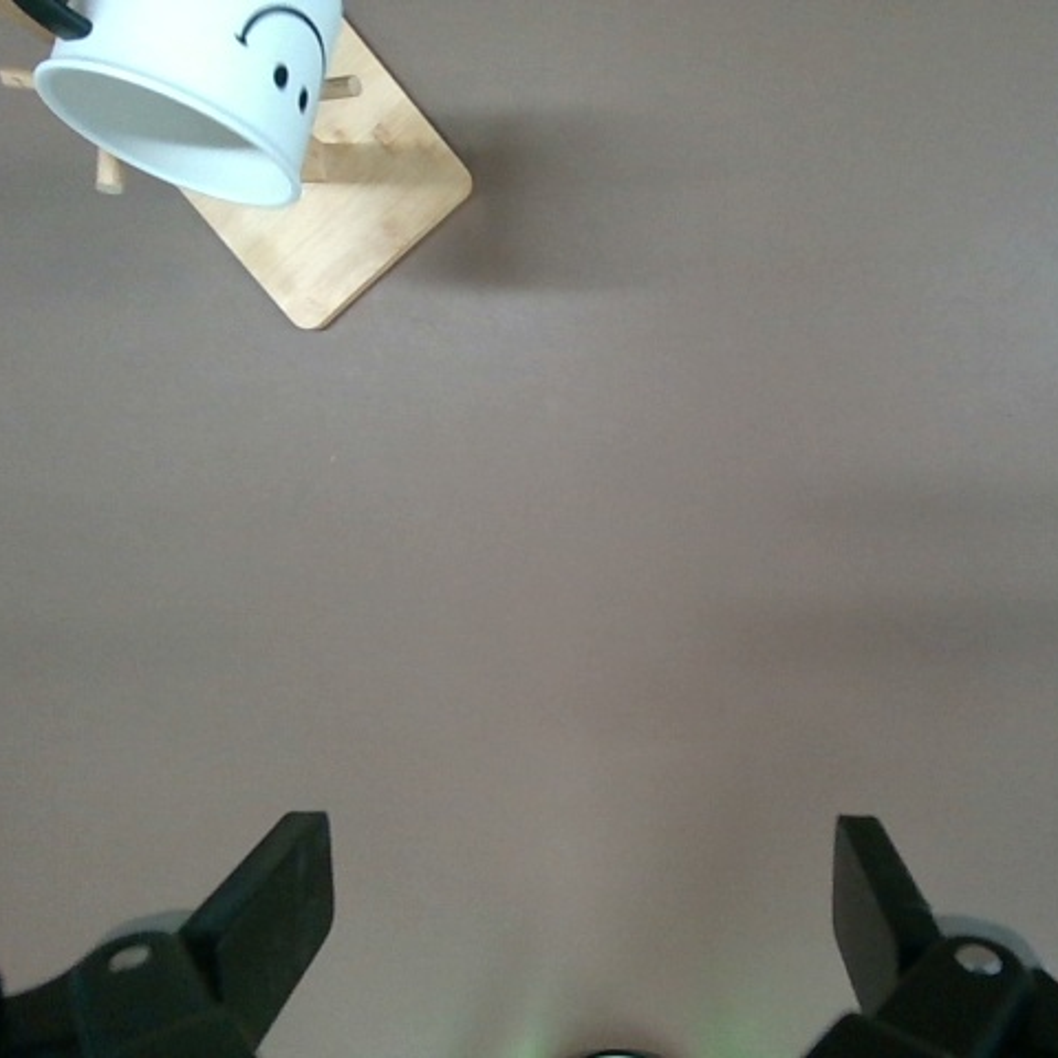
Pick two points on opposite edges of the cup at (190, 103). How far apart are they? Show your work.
Actual size ≈ 9.7 cm
Opposite edges: (45, 103), (318, 103)
Apparent size = 318 - 45 = 273 px
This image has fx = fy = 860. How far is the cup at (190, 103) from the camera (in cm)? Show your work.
Distance from the camera = focal length * actual size / apparent size = 860 * 9.7 / 273 = 30.6 cm
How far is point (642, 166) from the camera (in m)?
0.58
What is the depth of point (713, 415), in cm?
60.4
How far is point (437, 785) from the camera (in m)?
0.66
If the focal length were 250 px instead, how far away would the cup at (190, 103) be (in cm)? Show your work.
Distance from the camera = focal length * actual size / apparent size = 250 * 9.7 / 273 = 8.9 cm
